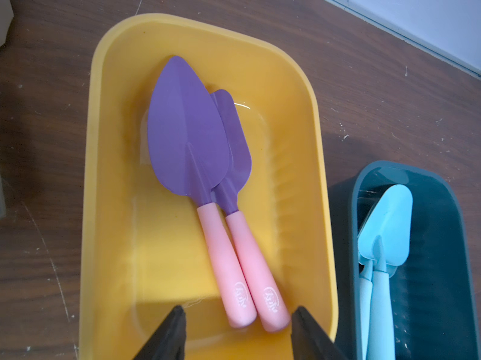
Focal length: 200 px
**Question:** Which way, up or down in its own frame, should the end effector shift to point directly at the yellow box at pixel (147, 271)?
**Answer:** Down.

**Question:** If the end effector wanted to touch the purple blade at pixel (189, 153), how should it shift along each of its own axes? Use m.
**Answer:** Left by 0.040 m, up by 0.035 m, forward by 0.104 m.

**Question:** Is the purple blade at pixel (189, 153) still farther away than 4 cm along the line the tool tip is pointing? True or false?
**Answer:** True.

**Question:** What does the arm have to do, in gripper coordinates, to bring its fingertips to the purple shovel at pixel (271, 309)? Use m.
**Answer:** Right by 0.027 m, down by 0.061 m, forward by 0.037 m.

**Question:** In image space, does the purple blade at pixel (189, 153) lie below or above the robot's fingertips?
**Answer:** Above.

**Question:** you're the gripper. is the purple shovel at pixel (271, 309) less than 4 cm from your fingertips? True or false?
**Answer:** False.

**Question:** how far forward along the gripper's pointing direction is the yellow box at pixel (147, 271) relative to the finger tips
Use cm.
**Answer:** ~6.0 cm.

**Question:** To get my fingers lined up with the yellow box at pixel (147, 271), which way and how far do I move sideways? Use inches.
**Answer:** Left by 3.0 in.

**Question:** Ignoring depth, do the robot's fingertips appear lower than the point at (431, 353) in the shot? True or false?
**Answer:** False.

